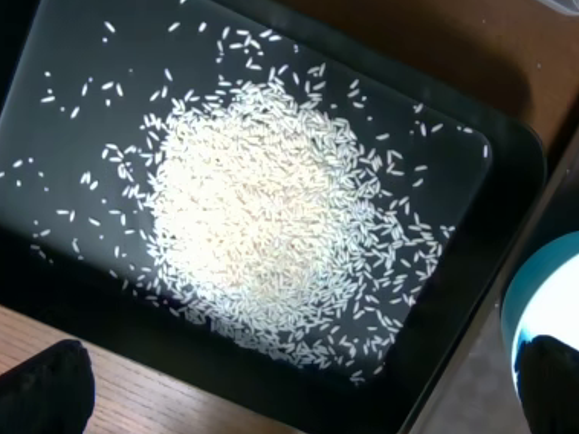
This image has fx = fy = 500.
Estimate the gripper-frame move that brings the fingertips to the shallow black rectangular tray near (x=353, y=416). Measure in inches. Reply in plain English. Estimate: 1.2 inches to the right, 6.5 inches down and 4.8 inches forward.
